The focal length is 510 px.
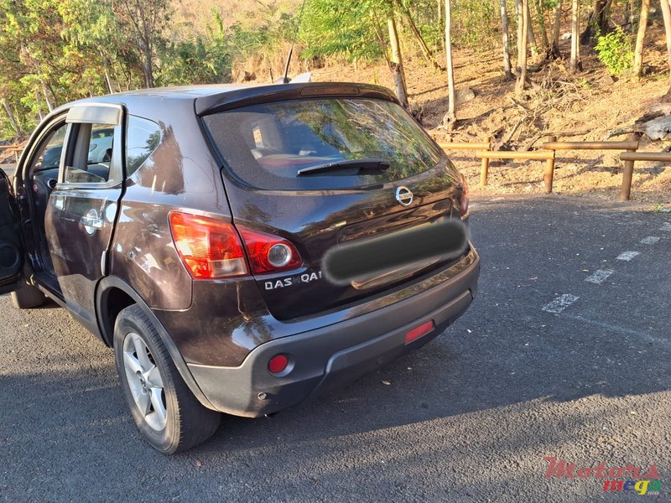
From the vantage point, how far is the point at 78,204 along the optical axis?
306 cm

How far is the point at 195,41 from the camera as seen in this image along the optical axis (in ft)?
91.8

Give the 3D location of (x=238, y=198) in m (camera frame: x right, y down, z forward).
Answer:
(-0.42, -0.23, 2.20)

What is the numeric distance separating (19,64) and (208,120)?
99.7 feet

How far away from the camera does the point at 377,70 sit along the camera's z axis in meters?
24.0

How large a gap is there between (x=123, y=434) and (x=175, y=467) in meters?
0.49

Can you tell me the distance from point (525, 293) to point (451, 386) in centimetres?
161

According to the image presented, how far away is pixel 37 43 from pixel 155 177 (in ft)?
89.5

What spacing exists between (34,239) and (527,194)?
7165 millimetres

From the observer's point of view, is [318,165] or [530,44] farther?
[530,44]

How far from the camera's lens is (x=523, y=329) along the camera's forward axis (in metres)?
3.78

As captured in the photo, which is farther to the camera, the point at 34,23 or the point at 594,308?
the point at 34,23

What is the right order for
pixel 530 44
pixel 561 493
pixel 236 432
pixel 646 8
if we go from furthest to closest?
pixel 530 44
pixel 646 8
pixel 236 432
pixel 561 493

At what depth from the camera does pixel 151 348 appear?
2.50m

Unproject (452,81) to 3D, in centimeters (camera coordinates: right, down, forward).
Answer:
(333, -483, 1438)

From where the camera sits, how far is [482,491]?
91.4 inches

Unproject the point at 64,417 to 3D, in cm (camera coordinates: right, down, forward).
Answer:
(-166, 102, 310)

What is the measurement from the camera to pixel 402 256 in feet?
8.69

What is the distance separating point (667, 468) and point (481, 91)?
16838mm

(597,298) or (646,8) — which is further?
(646,8)

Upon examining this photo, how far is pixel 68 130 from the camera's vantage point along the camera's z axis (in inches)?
136

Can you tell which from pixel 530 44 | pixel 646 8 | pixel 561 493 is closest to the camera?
pixel 561 493

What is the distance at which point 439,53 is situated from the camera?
22.5 m
